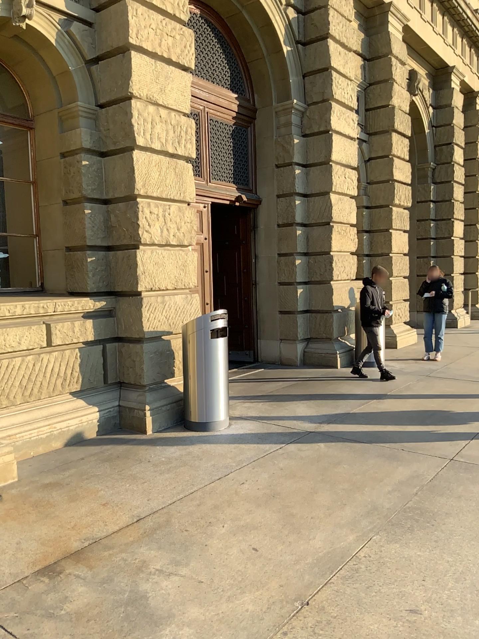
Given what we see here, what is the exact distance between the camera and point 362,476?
420 cm

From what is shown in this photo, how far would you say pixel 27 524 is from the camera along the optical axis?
11.6ft

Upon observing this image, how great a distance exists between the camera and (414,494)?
3844 mm

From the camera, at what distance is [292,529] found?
3.38 metres

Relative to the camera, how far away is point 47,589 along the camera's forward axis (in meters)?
2.81

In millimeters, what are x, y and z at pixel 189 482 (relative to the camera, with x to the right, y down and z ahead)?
(-387, 1341, 4199)

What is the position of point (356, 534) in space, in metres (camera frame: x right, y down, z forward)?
(0.74, 1.38, 3.30)

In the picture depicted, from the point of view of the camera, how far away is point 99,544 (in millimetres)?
3240

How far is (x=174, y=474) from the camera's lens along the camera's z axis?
437 cm

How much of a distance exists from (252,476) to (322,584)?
1.52 m

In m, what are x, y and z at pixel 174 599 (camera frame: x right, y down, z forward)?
(-0.32, 1.45, 2.69)

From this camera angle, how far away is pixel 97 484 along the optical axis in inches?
164

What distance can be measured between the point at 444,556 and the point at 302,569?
0.83 m

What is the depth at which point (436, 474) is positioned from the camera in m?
4.18
